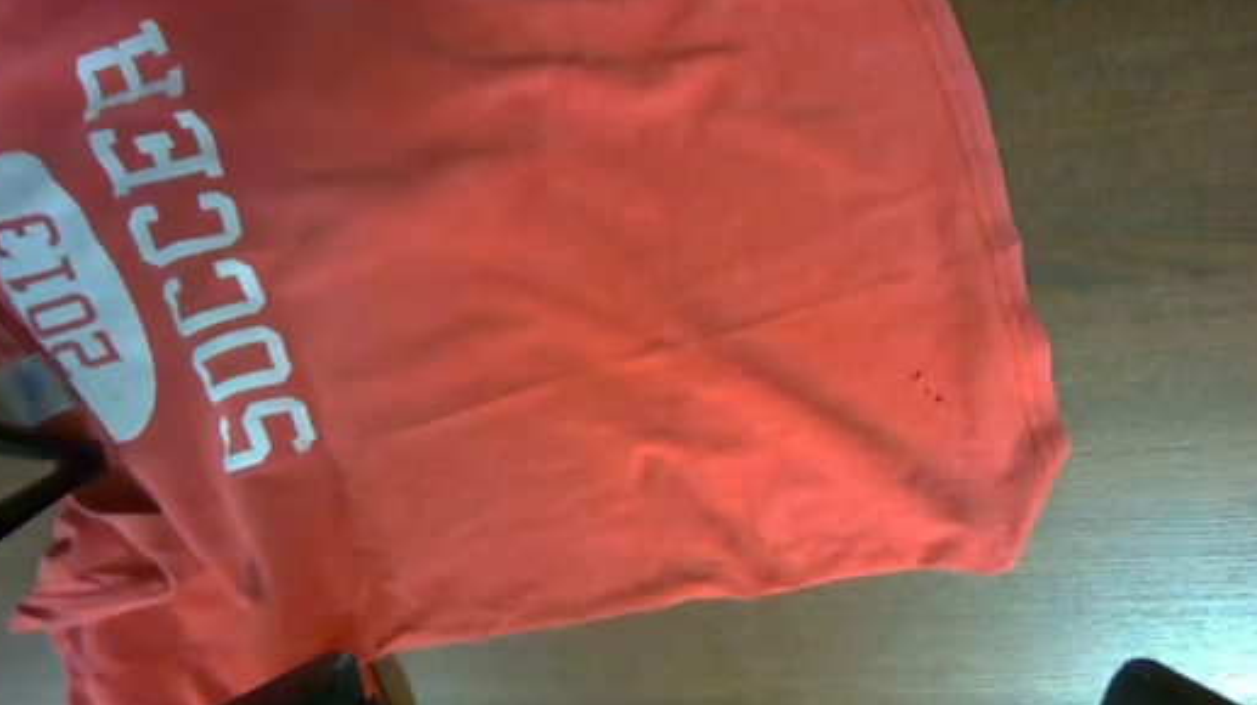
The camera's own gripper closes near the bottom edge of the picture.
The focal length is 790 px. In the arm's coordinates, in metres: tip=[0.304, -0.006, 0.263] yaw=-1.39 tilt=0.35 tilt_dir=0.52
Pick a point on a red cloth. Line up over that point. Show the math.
Red cloth: pixel (506, 263)
Spot straight below the gripper: (809, 429)
Error right in the image ~ -0.144 m
Error up in the image ~ 0.076 m
Image right, in the arm's axes = (cos(yaw), sin(yaw)) = (cos(-1.39), sin(-1.39)) = (0.180, -0.984)
Image up, in the arm's axes = (-sin(yaw), cos(yaw)) = (0.984, 0.180)
Move = error right * image right + error up * image up = -0.144 * (0.180, -0.984) + 0.076 * (0.984, 0.180) = (0.049, 0.155) m
Goal = tip + move = (0.304, -0.006) + (0.049, 0.155) = (0.353, 0.149) m
Distance to move = sqrt(0.049**2 + 0.155**2) = 0.163 m
Lined up before moving (within 0.02 m)? 0.163 >= 0.02, so no
